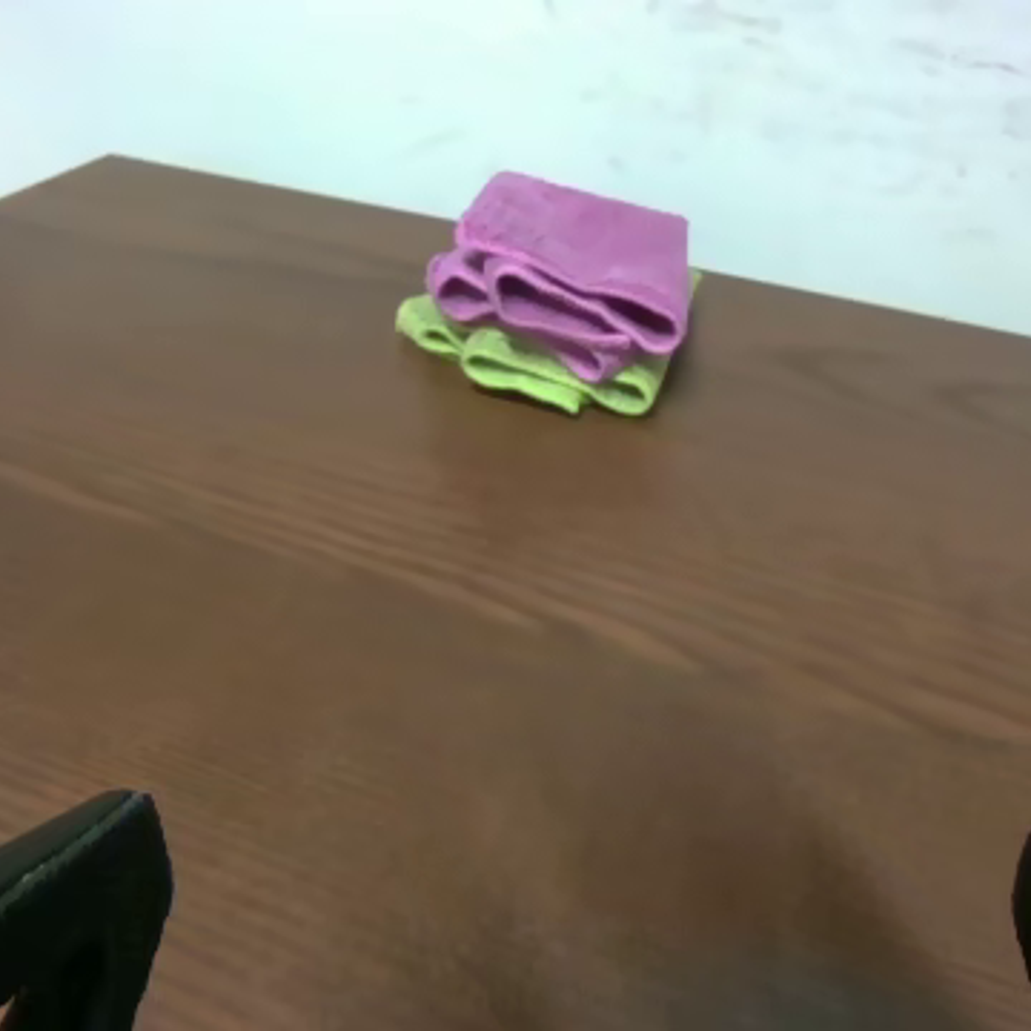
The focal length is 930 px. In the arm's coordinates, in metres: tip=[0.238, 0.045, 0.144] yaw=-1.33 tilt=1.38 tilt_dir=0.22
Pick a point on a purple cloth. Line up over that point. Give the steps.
Purple cloth: at (562, 270)
Going straight down, the gripper lands: below the picture
Error right in the picture ≈ -0.002 m
Error up in the picture ≈ 0.357 m
Picture right, in the arm's axes = (cos(yaw), sin(yaw)) = (cos(-1.33), sin(-1.33)) = (0.238, -0.971)
Picture up, in the arm's axes = (-sin(yaw), cos(yaw)) = (0.971, 0.238)
Move = error right × picture right + error up × picture up = -0.002 × (0.238, -0.971) + 0.357 × (0.971, 0.238) = (0.346, 0.087) m
New position = tip + move = (0.238, 0.045) + (0.346, 0.087) = (0.584, 0.132) m
Length of the move = √(0.346² + 0.087²) = 0.357 m
Lined up to begin with (within 0.02 m)? 0.357 ≥ 0.02, so no
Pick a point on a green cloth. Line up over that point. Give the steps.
Green cloth: at (499, 359)
Going straight down, the gripper lands: below the picture
Error right in the picture ≈ -0.028 m
Error up in the picture ≈ 0.346 m
Picture right, in the arm's axes = (cos(yaw), sin(yaw)) = (cos(-1.33), sin(-1.33)) = (0.238, -0.971)
Picture up, in the arm's axes = (-sin(yaw), cos(yaw)) = (0.971, 0.238)
Move = error right × picture right + error up × picture up = -0.028 × (0.238, -0.971) + 0.346 × (0.971, 0.238) = (0.329, 0.110) m
New position = tip + move = (0.238, 0.045) + (0.329, 0.110) = (0.567, 0.155) m
Length of the move = √(0.329² + 0.110²) = 0.347 m
Lined up to begin with (within 0.02 m)? 0.347 ≥ 0.02, so no
